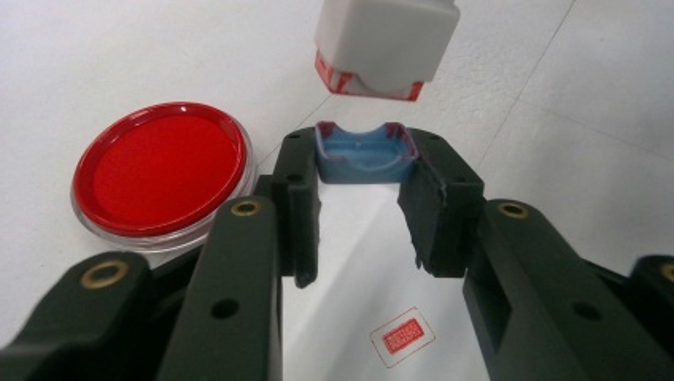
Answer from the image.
Q1. How long is the stamp at pixel x=402, y=335 from one end to the other in centimeters?
A1. 2.1 centimetres

